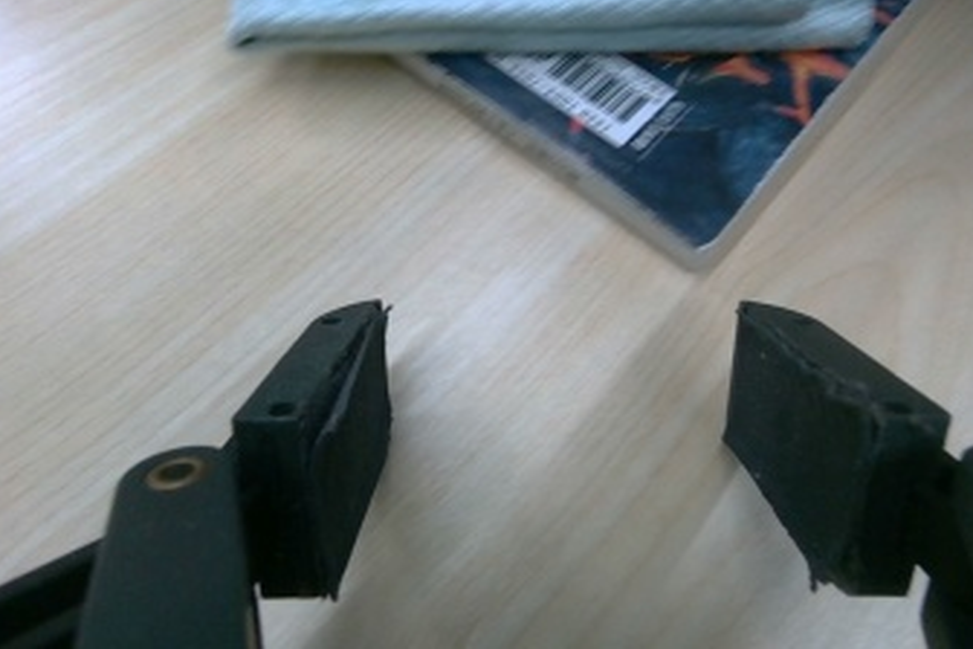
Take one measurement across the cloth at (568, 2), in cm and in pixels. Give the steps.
Physical size ≈ 13.7 cm
Endpoints: (233, 2), (873, 2)
Size in pixels = 873 - 233 = 640 px
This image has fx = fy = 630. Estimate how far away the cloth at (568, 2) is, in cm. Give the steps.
Depth = focal length * physical size / size in pixels = 630 * 13.7 / 640 = 13.5 cm
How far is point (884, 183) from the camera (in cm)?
13.5
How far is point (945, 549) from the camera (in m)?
0.063
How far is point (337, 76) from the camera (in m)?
0.141
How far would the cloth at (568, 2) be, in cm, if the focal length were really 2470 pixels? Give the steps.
Depth = focal length * physical size / size in pixels = 2470 * 13.7 / 640 = 52.9 cm
